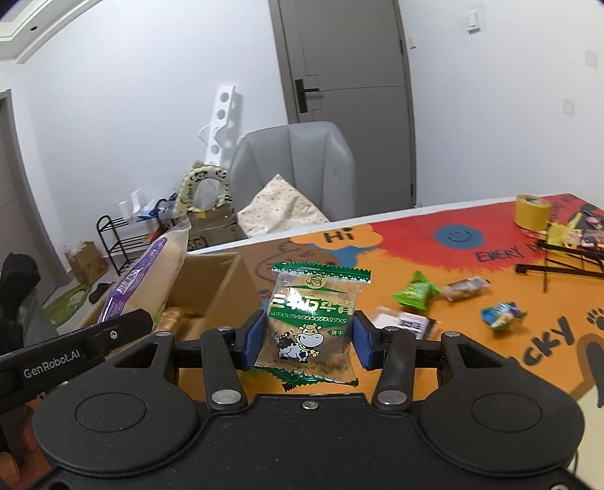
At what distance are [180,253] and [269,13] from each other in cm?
192.1

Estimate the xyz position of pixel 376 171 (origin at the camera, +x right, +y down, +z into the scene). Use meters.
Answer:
(0.475, -0.562, 1.954)

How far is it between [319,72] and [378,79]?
1.336ft

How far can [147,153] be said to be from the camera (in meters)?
1.728

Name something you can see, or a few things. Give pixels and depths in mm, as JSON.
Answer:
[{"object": "worktop", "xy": [475, 320], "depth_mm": 289}, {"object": "cardboard box", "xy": [211, 281], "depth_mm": 319}, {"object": "green biscuit packet", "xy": [312, 320], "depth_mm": 130}]

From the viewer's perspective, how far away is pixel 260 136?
1028 millimetres

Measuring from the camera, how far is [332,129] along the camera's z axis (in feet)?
3.220

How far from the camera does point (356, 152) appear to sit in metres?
1.877

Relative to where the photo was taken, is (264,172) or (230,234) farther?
(230,234)

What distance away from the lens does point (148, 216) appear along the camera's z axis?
172.8 centimetres

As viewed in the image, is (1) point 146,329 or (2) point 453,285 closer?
(1) point 146,329

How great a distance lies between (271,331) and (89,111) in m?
2.427

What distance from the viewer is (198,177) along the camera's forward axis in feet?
4.902

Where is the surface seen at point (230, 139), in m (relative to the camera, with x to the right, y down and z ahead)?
(-0.529, -0.733, 1.737)

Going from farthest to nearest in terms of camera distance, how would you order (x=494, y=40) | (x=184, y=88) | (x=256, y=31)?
(x=184, y=88) > (x=256, y=31) > (x=494, y=40)

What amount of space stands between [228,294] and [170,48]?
6.577 ft

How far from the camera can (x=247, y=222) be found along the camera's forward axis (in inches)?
39.01

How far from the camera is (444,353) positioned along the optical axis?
3.12 inches
